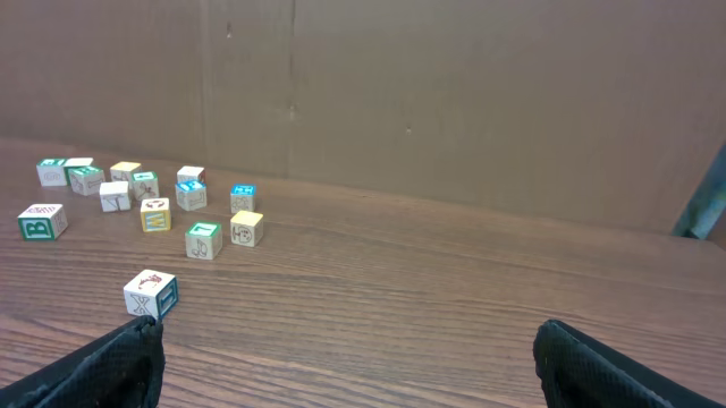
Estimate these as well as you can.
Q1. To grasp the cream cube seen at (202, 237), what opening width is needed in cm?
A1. 3.7

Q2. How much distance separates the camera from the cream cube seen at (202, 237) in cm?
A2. 40.1

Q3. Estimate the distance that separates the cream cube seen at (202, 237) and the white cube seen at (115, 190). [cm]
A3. 16.6

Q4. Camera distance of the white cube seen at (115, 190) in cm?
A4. 46.8

